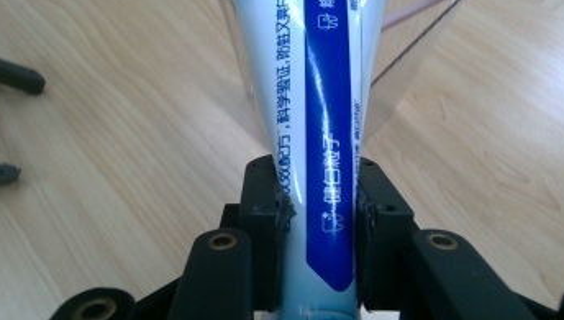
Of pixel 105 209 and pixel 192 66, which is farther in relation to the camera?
pixel 192 66

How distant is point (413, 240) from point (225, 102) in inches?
9.61

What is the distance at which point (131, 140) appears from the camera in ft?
0.927

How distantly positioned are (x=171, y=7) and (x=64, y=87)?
0.123m

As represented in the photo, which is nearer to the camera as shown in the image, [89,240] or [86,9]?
[89,240]

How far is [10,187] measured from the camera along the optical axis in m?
0.268

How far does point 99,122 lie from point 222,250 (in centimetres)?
26.6

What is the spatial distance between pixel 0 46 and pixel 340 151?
0.383 m

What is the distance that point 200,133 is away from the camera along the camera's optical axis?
0.929 feet

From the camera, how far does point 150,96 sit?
30.0cm

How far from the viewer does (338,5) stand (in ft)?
0.284

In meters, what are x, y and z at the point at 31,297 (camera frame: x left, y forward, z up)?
(0.167, 0.234, -0.092)

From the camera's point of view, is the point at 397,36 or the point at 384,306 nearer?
the point at 384,306

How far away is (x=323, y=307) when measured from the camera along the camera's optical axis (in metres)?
0.077

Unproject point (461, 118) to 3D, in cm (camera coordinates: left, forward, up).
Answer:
(-14.3, 28.4, 3.3)

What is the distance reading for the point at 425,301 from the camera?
0.064 m

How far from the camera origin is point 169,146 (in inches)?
10.99
